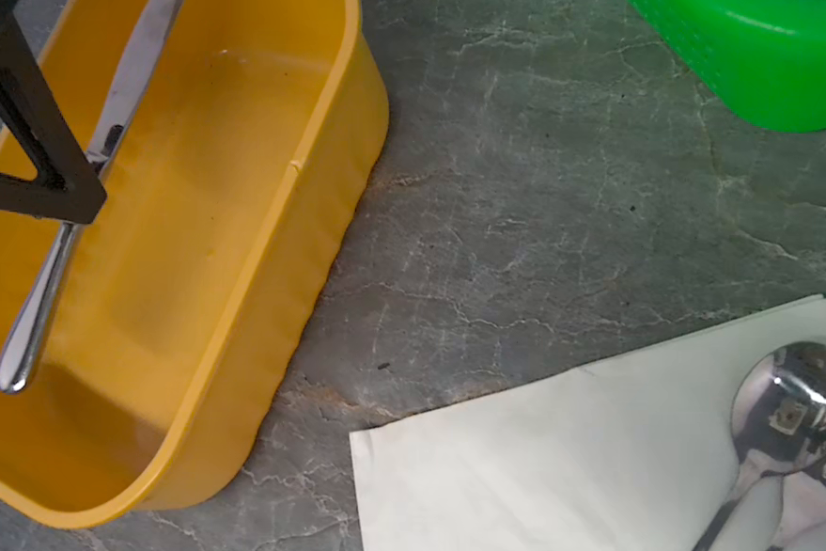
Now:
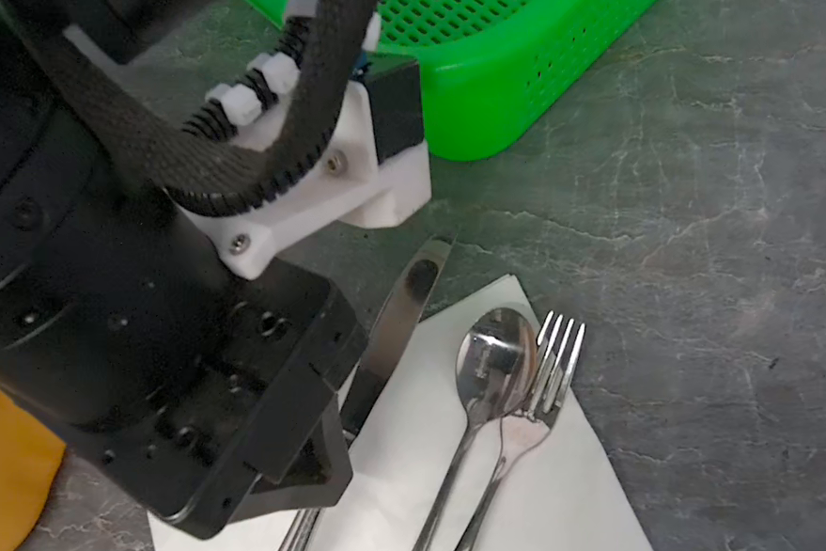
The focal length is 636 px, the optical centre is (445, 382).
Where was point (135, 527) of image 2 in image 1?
[338, 494]
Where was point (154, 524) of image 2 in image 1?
[361, 500]
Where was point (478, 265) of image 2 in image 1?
[777, 272]
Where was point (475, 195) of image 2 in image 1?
[784, 177]
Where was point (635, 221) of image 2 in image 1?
out of view
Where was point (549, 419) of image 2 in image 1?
out of view
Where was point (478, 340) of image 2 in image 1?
[777, 381]
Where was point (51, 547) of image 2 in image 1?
[252, 494]
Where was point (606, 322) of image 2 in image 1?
out of view
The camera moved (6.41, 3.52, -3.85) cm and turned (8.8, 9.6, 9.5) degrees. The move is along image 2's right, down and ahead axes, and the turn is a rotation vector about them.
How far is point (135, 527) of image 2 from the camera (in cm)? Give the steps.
In image 1: (338, 494)
Lens distortion: small, but non-square pixels can throw off triangulation
Depth by eye ≈ 29.3 cm
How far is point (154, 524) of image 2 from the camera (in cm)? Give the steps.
In image 1: (361, 500)
Lens distortion: small, but non-square pixels can throw off triangulation
Depth by eye ≈ 28.5 cm
